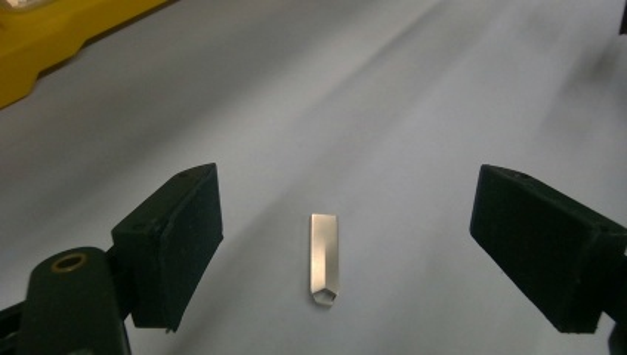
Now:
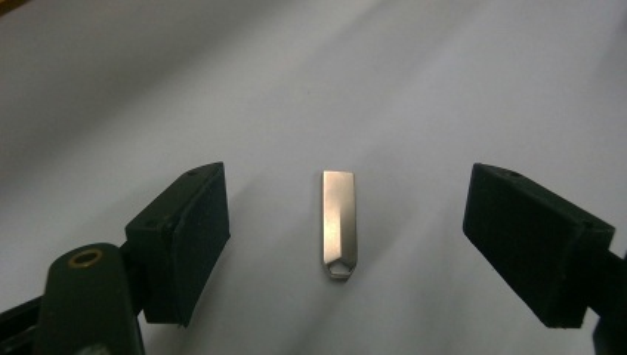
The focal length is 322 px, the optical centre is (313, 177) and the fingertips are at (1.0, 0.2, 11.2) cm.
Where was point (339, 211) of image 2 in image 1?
[325, 248]
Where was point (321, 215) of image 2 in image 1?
[309, 251]
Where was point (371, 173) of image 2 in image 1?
[352, 216]
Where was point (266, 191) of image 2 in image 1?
[261, 231]
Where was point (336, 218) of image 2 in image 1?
[321, 254]
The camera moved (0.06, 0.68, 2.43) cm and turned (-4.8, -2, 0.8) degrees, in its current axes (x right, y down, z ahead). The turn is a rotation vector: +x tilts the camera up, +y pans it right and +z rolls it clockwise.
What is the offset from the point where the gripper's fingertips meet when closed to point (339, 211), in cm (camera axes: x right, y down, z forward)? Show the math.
Match in image 1: (325, 248)
Lens distortion: small
With the camera's turn undone = (325, 248) rotated by (4.8, 2, -0.8) degrees = (337, 220)
Shift in y = 220 - 211 = 9 px, too small to triangulate
Depth by eye: about 11.9 cm
Right of the camera = (x - centre x) * depth / focal length = (339 - 313) * 11.9 / 322 = 1.0 cm
Down from the camera = (y - centre y) * depth / focal length = (211 - 177) * 11.9 / 322 = 1.3 cm
Offset = (right, down, depth) - fingertips = (1.0, 1.3, 11.9) - (1.0, 0.2, 11.2) = (0.0, 1.1, 0.7) cm
Between the fingers? maybe
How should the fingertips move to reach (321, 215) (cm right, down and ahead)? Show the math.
Match in image 1: (309, 251)
Lens distortion: small
With the camera's turn undone = (309, 251) rotated by (4.8, 2, -0.8) degrees = (321, 223)
Shift in y = 223 - 215 = 8 px, too small to triangulate
Depth by eye: about 12.0 cm
Right of the camera = (x - centre x) * depth / focal length = (321 - 313) * 12.0 / 322 = 0.3 cm
Down from the camera = (y - centre y) * depth / focal length = (215 - 177) * 12.0 / 322 = 1.4 cm
Offset = (right, down, depth) - fingertips = (0.3, 1.4, 12.0) - (1.0, 0.2, 11.2) = (-0.7, 1.2, 0.8) cm
Between the fingers? maybe
